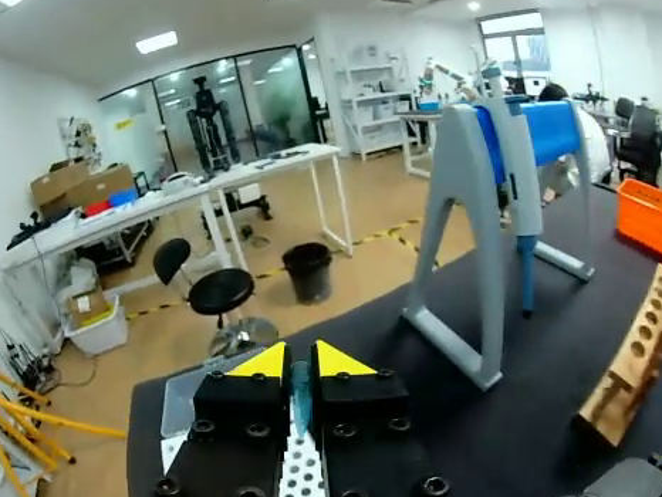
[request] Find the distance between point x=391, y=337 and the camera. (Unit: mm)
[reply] 376 mm
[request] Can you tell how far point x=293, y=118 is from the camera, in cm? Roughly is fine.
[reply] 553 cm
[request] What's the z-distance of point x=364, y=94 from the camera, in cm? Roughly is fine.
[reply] 424 cm
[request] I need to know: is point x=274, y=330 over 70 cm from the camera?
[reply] yes
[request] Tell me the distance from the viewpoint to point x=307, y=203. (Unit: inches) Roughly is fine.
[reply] 126 in
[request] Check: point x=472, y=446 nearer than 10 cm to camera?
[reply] no
